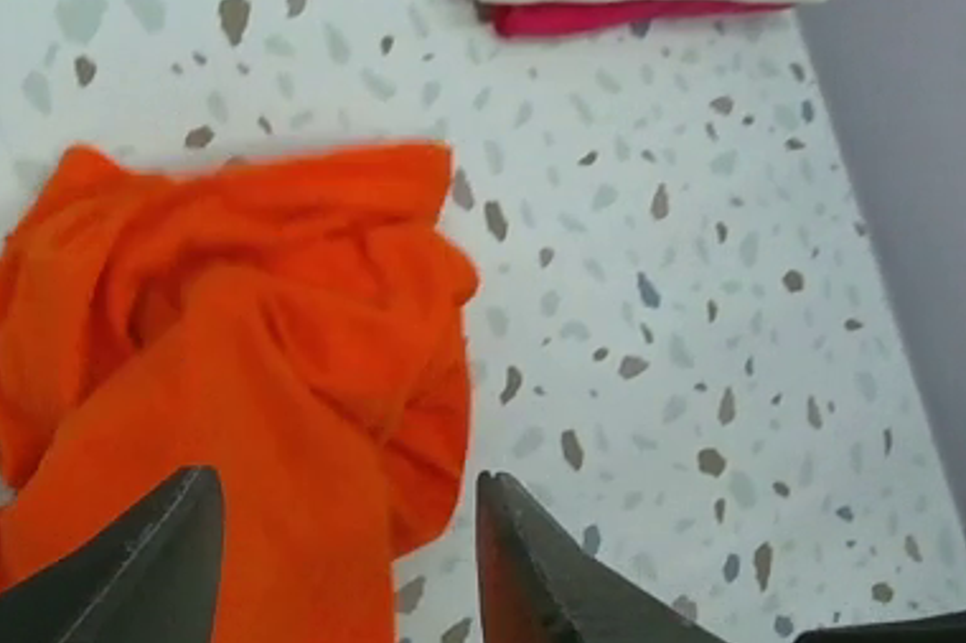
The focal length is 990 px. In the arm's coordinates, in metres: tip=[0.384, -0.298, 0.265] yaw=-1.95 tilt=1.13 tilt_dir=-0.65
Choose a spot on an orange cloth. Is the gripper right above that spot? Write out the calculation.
Orange cloth: pixel (250, 324)
Spot straight below the gripper: (35, 522)
Error right in the image ≈ 0.050 m
Error up in the image ≈ 0.064 m
Image right, in the arm's axes = (cos(yaw), sin(yaw)) = (cos(-1.95), sin(-1.95)) = (-0.370, -0.929)
Image up, in the arm's axes = (-sin(yaw), cos(yaw)) = (0.929, -0.370)
Move = error right × image right + error up × image up = 0.050 × (-0.370, -0.929) + 0.064 × (0.929, -0.370) = (0.041, -0.070) m
Goal = tip + move = (0.384, -0.298) + (0.041, -0.070) = (0.425, -0.368) m
Length of the move = √(0.041² + (-0.070)²) = 0.081 m
Lined up (within 0.02 m)? 0.081 ≥ 0.02, so no
